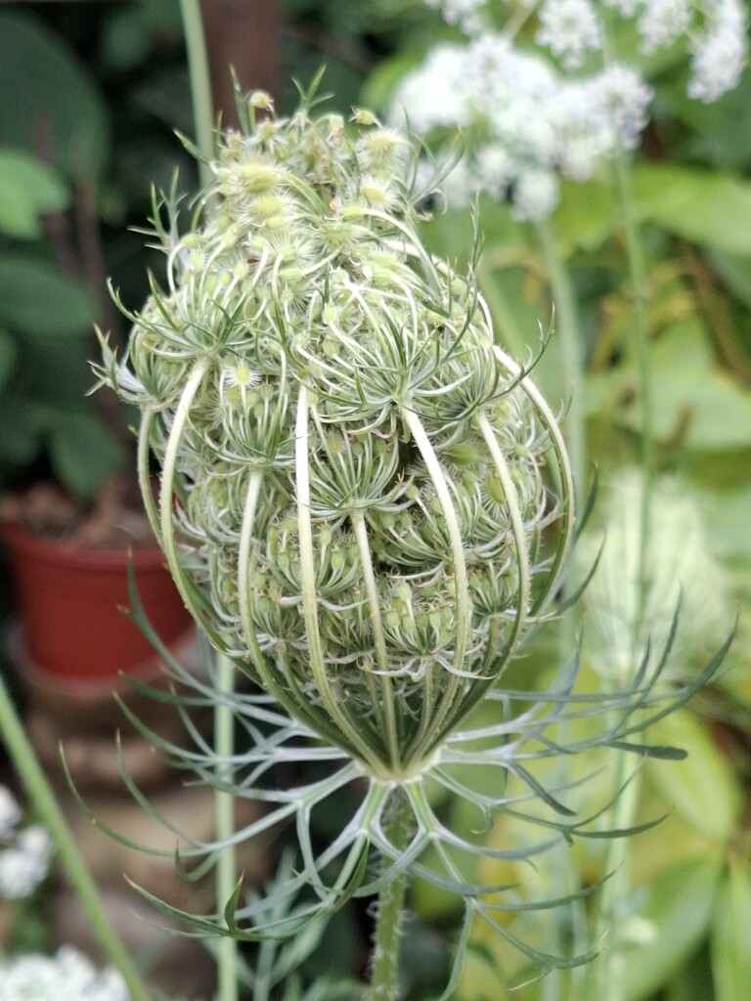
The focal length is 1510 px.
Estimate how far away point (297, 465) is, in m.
0.110
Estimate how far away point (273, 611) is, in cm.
11.7
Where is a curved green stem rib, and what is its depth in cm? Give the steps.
Position in the image: (309, 585)
Endpoints: (300, 386), (375, 770)
Apparent span = sqrt((375 - 300)^2 + (770 - 386)^2) = 391 px
Actual span: about 2.9 cm
Depth = focal length * actual span / apparent span = 1510 * 2.9 / 391 = 11.2 cm
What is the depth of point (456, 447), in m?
0.116
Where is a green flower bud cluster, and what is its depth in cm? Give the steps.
Position in the image: (340, 442)
Endpoints: (260, 121), (420, 766)
Apparent span = sqrt((420 - 260)^2 + (766 - 121)^2) = 665 px
Actual span: about 5.1 cm
Depth = focal length * actual span / apparent span = 1510 * 5.1 / 665 = 11.6 cm
